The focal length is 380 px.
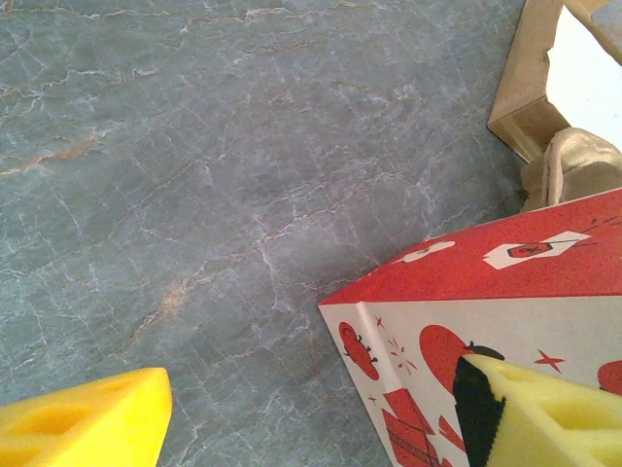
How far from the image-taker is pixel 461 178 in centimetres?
33.2

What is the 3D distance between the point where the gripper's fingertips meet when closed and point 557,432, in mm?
52

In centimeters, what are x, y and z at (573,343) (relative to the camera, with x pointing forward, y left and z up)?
(11.5, -8.1, -3.3)

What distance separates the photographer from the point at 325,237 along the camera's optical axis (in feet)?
0.87

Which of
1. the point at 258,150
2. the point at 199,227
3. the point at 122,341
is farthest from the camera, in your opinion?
the point at 258,150

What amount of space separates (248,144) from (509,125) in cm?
24.4

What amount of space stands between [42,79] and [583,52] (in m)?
0.51

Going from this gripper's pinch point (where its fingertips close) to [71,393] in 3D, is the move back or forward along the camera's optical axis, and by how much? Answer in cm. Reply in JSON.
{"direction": "back", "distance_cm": 1.8}

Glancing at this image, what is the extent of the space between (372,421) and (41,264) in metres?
0.22

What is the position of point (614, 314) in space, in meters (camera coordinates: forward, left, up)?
(0.102, -0.083, -0.022)

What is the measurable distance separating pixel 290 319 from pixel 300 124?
13.8 centimetres

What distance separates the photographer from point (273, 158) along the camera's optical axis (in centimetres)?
26.2

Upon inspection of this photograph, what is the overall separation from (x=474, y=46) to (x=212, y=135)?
28.9cm

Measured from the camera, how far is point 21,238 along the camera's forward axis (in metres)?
0.19

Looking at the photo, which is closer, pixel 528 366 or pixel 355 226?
pixel 528 366

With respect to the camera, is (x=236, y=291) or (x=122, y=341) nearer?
(x=122, y=341)

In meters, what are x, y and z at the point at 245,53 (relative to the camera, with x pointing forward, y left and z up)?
(0.269, 0.043, 0.128)

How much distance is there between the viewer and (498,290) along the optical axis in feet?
0.46

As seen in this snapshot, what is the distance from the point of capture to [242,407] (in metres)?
0.22

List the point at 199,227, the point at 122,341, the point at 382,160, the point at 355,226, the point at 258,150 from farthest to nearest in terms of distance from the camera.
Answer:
the point at 382,160 > the point at 355,226 > the point at 258,150 > the point at 199,227 > the point at 122,341

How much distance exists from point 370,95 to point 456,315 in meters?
0.21

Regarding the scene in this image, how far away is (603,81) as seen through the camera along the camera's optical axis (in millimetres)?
425

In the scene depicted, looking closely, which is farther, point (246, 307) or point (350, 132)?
point (350, 132)

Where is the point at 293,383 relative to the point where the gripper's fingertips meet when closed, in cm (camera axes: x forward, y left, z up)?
(14.4, 0.9, -5.8)

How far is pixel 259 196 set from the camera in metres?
0.25

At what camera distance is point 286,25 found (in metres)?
0.29

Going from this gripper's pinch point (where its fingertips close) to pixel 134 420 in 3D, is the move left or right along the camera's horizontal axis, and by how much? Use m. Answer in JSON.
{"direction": "left", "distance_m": 0.036}
